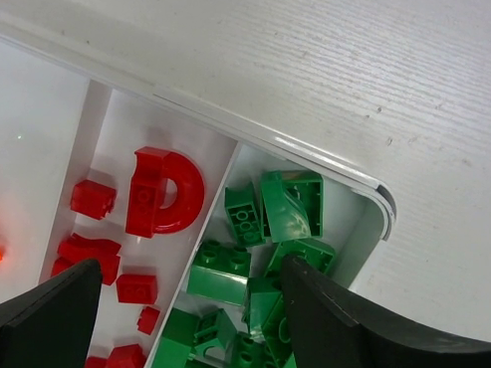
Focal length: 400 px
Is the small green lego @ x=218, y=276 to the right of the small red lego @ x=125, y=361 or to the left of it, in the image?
right
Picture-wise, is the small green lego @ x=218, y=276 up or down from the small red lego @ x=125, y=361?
up
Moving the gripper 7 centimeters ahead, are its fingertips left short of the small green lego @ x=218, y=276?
no
